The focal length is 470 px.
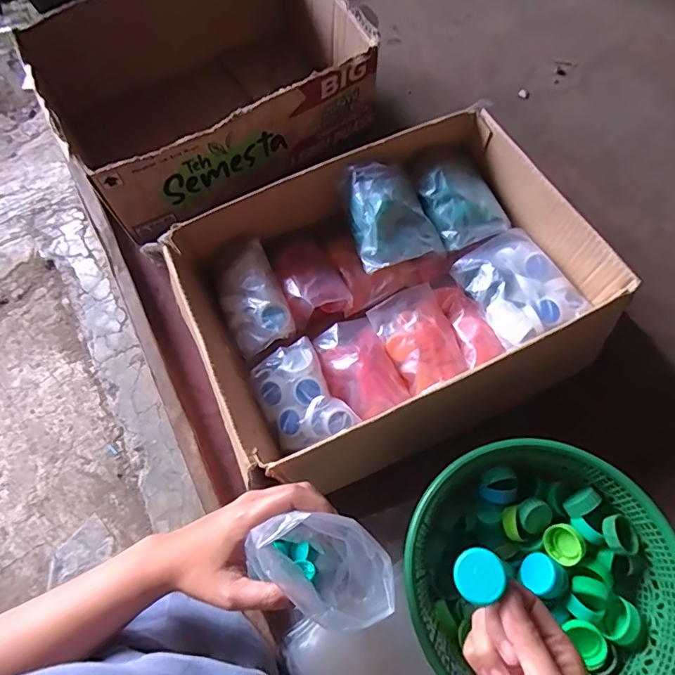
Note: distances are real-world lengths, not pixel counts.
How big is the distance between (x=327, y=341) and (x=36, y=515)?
1125 mm

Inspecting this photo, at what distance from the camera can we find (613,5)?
2.366 feet

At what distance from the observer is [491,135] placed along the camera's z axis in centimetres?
49.2

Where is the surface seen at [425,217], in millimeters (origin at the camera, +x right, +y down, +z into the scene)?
(91, -125, 489)

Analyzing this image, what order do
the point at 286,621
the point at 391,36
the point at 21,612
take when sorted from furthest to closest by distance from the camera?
the point at 391,36
the point at 286,621
the point at 21,612

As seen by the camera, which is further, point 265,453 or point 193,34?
point 193,34

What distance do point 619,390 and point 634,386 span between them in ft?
0.055

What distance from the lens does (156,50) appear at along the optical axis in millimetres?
649

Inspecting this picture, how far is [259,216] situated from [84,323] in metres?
1.131

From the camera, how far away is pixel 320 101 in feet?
1.823

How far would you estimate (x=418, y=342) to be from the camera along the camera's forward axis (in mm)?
468

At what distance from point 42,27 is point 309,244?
1.348ft

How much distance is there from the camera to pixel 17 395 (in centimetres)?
132.6

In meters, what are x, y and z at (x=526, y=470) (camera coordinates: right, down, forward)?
(0.165, 0.116, 0.410)

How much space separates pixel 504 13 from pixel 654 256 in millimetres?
462

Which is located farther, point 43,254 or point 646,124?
point 43,254

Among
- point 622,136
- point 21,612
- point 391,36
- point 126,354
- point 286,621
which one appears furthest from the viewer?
point 126,354

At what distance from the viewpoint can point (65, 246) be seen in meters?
1.470

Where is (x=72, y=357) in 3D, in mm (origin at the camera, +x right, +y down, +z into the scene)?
(-767, 58, 1360)

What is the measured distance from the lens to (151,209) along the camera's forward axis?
0.550m

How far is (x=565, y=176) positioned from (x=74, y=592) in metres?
0.656

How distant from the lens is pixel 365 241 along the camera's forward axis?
47.9cm
